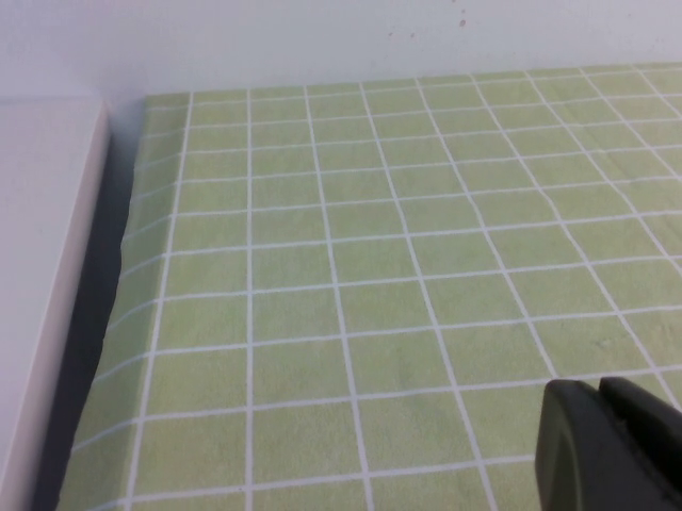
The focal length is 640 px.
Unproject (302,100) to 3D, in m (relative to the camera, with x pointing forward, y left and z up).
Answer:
(0.571, 0.031, 0.145)

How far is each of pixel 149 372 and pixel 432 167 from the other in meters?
0.259

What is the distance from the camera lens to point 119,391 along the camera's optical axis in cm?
33.0

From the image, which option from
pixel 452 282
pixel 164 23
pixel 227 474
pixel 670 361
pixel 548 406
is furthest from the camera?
pixel 164 23

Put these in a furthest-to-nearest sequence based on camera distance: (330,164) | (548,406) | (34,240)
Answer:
(330,164) > (34,240) > (548,406)

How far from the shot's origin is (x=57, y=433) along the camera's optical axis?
1.221ft

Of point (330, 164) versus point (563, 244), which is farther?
point (330, 164)

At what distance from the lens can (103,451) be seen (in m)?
0.305

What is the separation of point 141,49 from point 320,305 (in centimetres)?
32.2

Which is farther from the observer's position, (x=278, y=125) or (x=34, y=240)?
(x=278, y=125)

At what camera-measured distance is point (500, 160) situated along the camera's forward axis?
489mm

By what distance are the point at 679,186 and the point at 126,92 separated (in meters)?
0.459

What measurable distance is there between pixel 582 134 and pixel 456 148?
4.03 inches

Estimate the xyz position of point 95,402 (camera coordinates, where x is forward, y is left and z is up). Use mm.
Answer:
(332, 124, -71)

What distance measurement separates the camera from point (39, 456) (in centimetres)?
33.7

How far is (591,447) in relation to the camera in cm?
8.6

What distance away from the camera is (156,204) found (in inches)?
18.16

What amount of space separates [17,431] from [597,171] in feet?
1.340

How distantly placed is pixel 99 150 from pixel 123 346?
0.816ft

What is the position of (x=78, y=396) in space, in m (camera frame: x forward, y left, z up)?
(0.415, 0.165, -0.085)

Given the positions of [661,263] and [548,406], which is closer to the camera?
[548,406]

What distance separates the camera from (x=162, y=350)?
346 mm

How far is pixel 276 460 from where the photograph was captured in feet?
0.962
